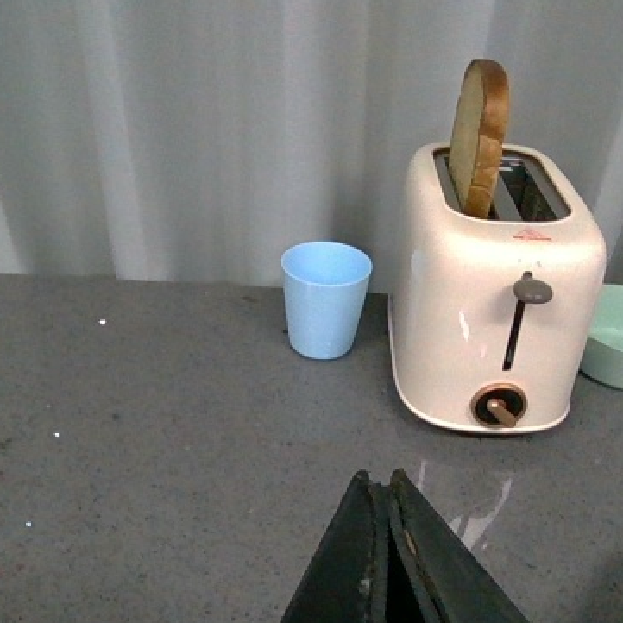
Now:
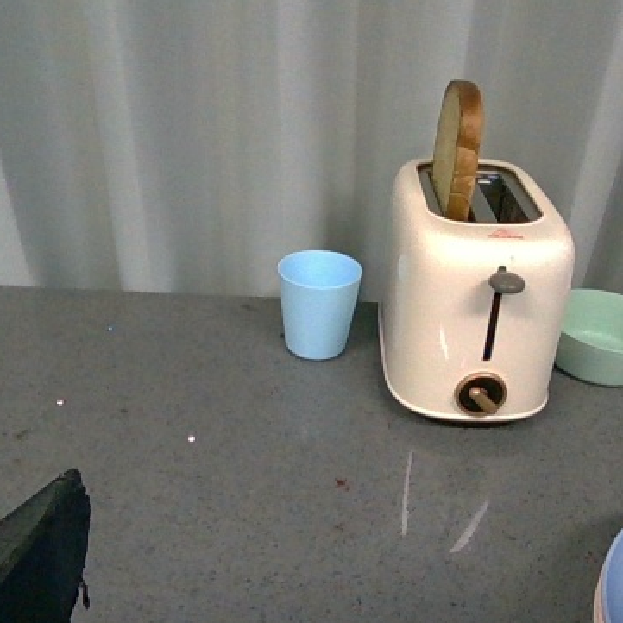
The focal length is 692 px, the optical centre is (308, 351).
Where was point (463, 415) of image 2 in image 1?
[479, 426]
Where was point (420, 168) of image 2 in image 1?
[436, 153]
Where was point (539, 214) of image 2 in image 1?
[566, 210]
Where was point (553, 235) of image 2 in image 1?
[582, 236]
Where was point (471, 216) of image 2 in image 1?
[493, 212]
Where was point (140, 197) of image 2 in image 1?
[134, 181]
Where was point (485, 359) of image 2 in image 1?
[505, 369]
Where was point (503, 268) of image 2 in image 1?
[528, 274]
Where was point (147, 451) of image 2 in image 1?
[140, 462]
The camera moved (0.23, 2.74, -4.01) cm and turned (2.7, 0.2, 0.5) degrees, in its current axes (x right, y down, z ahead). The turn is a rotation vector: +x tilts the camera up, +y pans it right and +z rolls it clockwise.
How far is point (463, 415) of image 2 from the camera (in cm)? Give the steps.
Same point in image 1: (479, 426)
Lens distortion: small
Without the rotation = (479, 426) rotated by (-2.7, -0.2, -0.5) degrees = (478, 458)
Parallax in y = 458 - 415 = 43 px
Pixels from centre = 458 - 351 = 107 px
Depth = (focal length * move down - pixels from centre * move ahead) / parallax = (692 * 2.74 - 107 * (-4.01)) / 43 = (1896.08 - (-429.07)) / 43 = 2325.15 / 43 = 54.1 cm
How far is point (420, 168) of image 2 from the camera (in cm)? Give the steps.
Same point in image 1: (436, 153)
Lens distortion: small
Without the rotation = (436, 153) rotated by (-2.7, -0.2, -0.5) degrees = (430, 187)
Parallax in y = 187 - 168 = 19 px
Pixels from centre = 187 - 351 = -164 px
Depth = (focal length * move down - pixels from centre * move ahead) / parallax = (692 * 2.74 - (-164) * (-4.01)) / 19 = (1896.08 - 657.64) / 19 = 1238.44 / 19 = 65.2 cm
